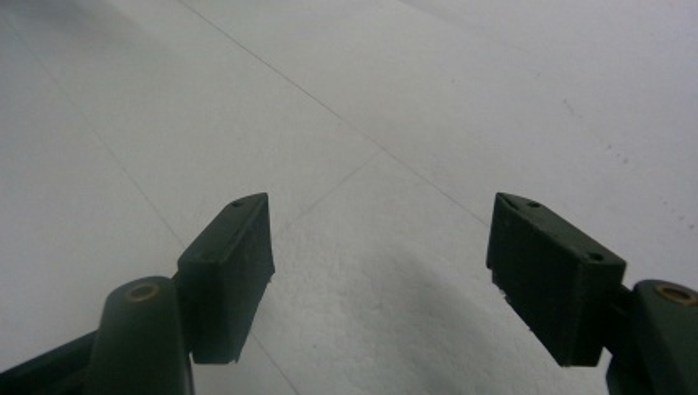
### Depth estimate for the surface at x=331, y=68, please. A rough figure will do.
20 centimeters

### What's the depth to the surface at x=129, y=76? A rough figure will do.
20 centimeters

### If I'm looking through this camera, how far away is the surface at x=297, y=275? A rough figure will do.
14 centimeters

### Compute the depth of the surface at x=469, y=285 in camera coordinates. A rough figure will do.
14 centimeters

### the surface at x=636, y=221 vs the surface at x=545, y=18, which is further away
the surface at x=545, y=18

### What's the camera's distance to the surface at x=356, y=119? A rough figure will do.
18 centimeters

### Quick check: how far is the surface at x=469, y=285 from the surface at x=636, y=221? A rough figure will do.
8 centimeters

